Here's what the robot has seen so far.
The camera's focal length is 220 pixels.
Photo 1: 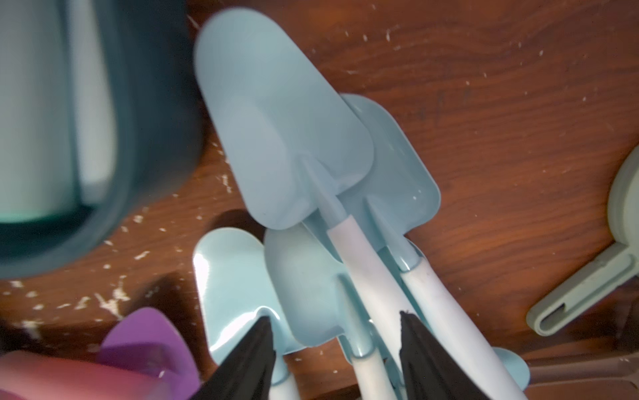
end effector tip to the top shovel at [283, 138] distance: 9cm
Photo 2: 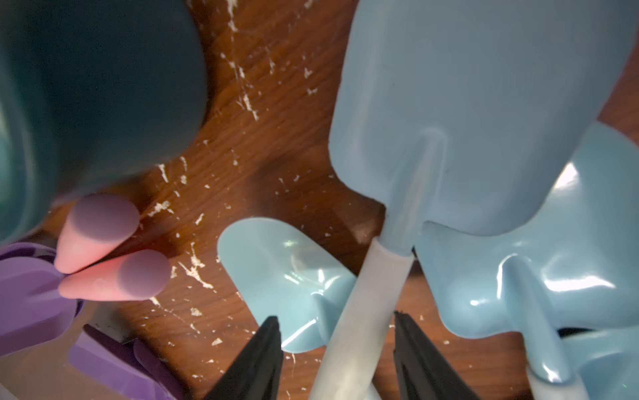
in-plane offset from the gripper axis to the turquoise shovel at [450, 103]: right 4cm and up 8cm
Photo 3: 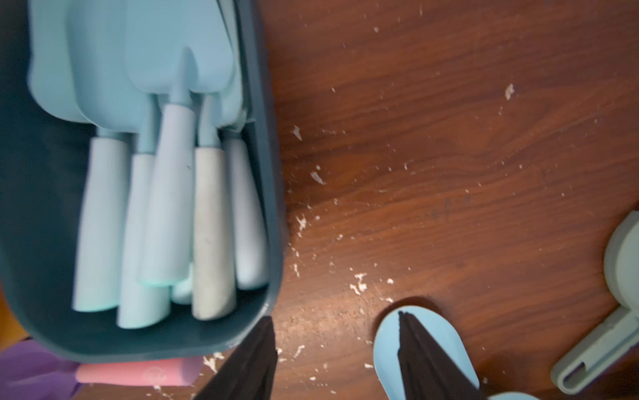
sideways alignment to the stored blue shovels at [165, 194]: left 10cm
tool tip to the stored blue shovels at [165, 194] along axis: 7cm
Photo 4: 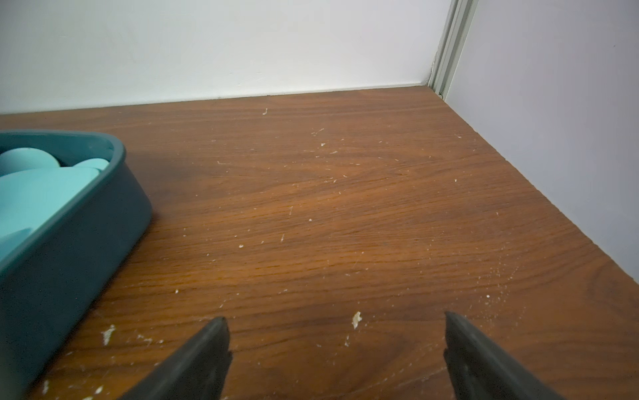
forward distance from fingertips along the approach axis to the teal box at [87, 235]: 7cm
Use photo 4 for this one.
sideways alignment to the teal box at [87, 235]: left 18cm
